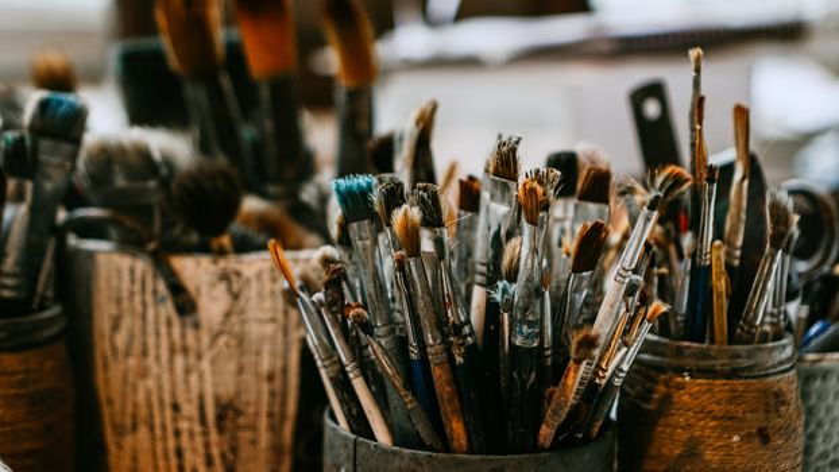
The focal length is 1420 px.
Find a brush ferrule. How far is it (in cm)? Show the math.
Pixel: (528, 293)
Edges: (526, 347), (529, 224)
Size in the image = sqrt((529 - 526)^2 + (347 - 224)^2) = 123 px
Actual size ≈ 4.4 cm
Distance from the camera = focal length * actual size / size in the image = 1420 * 4.4 / 123 = 50.8 cm
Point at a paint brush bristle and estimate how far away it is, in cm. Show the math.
Pixel: (780, 217)
Edges: (778, 250), (780, 190)
Size in the image = sqrt((780 - 778)^2 + (250 - 190)^2) = 60 px
Actual size ≈ 2.2 cm
Distance from the camera = focal length * actual size / size in the image = 1420 * 2.2 / 60 = 52.1 cm
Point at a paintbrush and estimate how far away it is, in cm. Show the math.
Pixel: (526, 327)
Edges: (521, 451), (529, 178)
Size in the image = sqrt((529 - 521)^2 + (451 - 178)^2) = 273 px
Actual size ≈ 9.8 cm
Distance from the camera = focal length * actual size / size in the image = 1420 * 9.8 / 273 = 51.0 cm
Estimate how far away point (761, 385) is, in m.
0.53
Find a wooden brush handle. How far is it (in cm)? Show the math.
Pixel: (448, 399)
Edges: (435, 345), (461, 453)
Size in the image = sqrt((461 - 435)^2 + (453 - 345)^2) = 111 px
Actual size ≈ 4.0 cm
Distance from the camera = focal length * actual size / size in the image = 1420 * 4.0 / 111 = 51.2 cm
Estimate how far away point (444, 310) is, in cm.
51.4
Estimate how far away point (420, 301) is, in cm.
50.7
